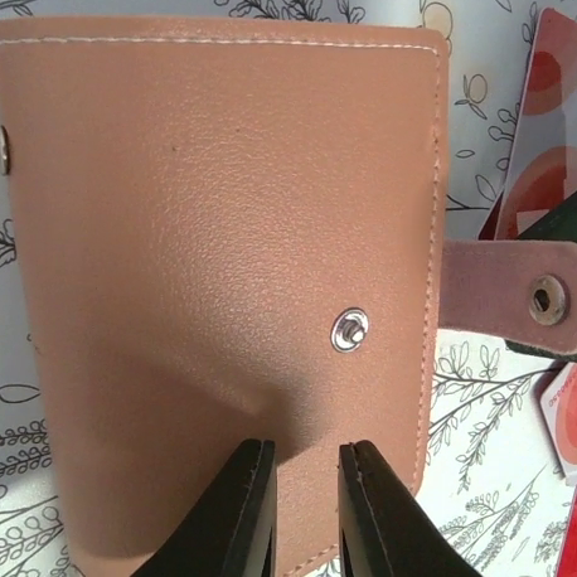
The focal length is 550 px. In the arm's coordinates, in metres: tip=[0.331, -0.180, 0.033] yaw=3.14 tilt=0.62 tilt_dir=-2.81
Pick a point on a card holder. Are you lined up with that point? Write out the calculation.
Card holder: at (224, 161)
Where the gripper would land if it went straight down: (290, 453)
Offset right in the image ≈ -0.012 m
Offset up in the image ≈ 0.053 m
Image right, in the arm's axes = (cos(yaw), sin(yaw)) = (cos(3.14), sin(3.14)) = (-1.000, 0.002)
Image up, in the arm's axes = (-sin(yaw), cos(yaw)) = (-0.002, -1.000)
Move = offset right * image right + offset up * image up = -0.012 * (-1.000, 0.002) + 0.053 * (-0.002, -1.000) = (0.012, -0.053) m
New position = tip + move = (0.331, -0.180) + (0.012, -0.053) = (0.343, -0.233) m
Length of the move = sqrt(0.012^2 + (-0.053)^2) = 0.054 m
Lined up (within 0.02 m)? 0.054 >= 0.02, so no
